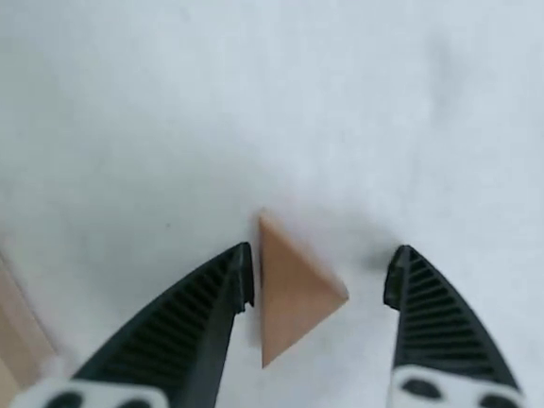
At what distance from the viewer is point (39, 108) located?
11.4 cm

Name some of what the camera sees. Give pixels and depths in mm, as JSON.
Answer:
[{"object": "tan triangle", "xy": [291, 298], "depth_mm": 124}]

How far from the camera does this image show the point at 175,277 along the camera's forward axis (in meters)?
0.12

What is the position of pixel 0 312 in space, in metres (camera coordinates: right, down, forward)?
(-0.084, 0.033, 0.133)

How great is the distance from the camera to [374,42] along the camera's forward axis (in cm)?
10.2

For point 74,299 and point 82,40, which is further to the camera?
point 74,299

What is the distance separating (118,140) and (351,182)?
0.207 feet

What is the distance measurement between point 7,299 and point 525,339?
0.15m

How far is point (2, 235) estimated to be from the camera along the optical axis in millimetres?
126

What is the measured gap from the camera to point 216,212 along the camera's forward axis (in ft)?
0.39

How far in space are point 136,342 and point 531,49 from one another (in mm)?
111

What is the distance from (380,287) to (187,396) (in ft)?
0.20

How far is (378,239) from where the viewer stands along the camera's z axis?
117 millimetres

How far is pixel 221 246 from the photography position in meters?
0.12

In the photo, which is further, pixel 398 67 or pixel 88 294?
pixel 88 294

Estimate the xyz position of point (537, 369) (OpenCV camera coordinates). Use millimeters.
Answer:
(79, 49, 125)

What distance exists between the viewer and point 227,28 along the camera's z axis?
0.340 feet
